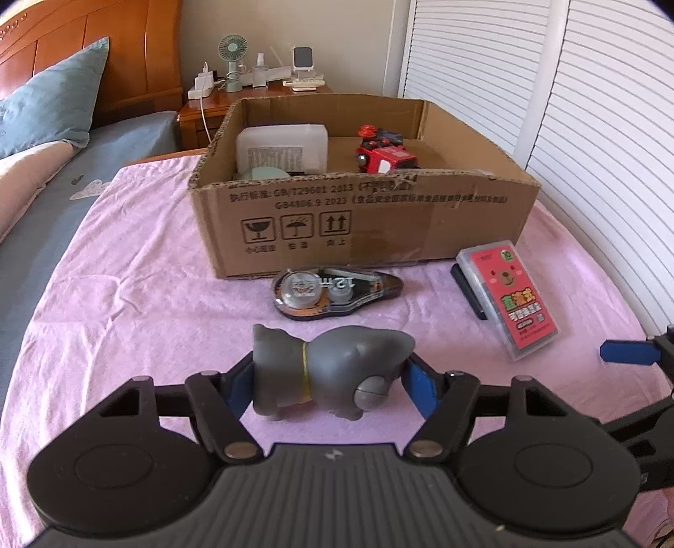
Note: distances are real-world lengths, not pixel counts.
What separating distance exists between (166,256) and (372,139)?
0.779 feet

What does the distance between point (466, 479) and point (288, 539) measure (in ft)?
0.114

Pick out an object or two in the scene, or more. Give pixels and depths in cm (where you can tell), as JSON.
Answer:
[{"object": "nightstand", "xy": [240, 94]}, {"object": "grey toy animal", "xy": [328, 366], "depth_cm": 12.2}, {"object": "open cardboard box", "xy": [363, 211], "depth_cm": 19.1}, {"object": "red toy vehicle", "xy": [384, 154], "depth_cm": 26.2}, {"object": "white container", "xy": [283, 146], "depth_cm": 25.6}, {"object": "blue pillow", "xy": [49, 109]}]

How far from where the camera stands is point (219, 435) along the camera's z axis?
0.064 meters

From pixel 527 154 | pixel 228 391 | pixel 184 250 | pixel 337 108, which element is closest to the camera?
pixel 228 391

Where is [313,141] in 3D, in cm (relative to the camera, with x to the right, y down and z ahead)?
(-1.8, -12.6, 25.8)

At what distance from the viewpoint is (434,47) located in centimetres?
78.8

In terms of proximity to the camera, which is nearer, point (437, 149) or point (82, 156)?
point (437, 149)

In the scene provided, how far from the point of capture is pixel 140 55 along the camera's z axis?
65.3 centimetres

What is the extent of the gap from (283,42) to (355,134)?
2.939ft

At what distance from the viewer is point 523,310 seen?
7.47 inches

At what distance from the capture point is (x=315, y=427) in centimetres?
15.0

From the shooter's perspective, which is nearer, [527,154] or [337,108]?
[337,108]

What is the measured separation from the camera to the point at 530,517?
0.035 m

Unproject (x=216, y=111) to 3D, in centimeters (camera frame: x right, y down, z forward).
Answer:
(-32.0, -46.9, 72.1)

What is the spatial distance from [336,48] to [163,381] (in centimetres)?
126.2

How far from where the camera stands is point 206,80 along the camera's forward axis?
0.781m

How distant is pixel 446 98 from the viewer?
32.26 inches
